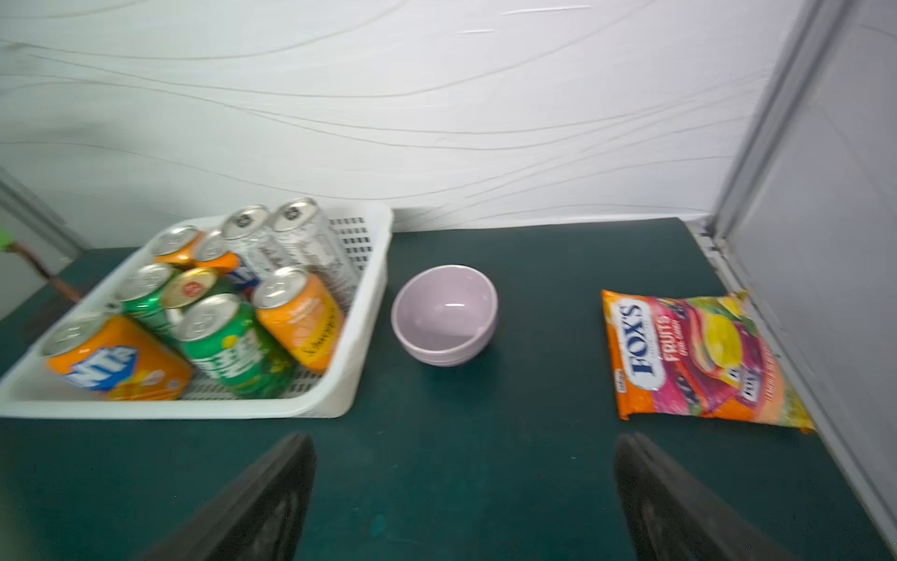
> Where is the white basket at (x=369, y=225) left-right relative to the gripper fingers, and how far?
(A) left: 12.6 centimetres
(B) right: 12.6 centimetres
A
> Measure how far the orange can at (x=107, y=357) is from the gripper's fingertips.
(A) 41.4 centimetres
(B) 22.7 centimetres
A
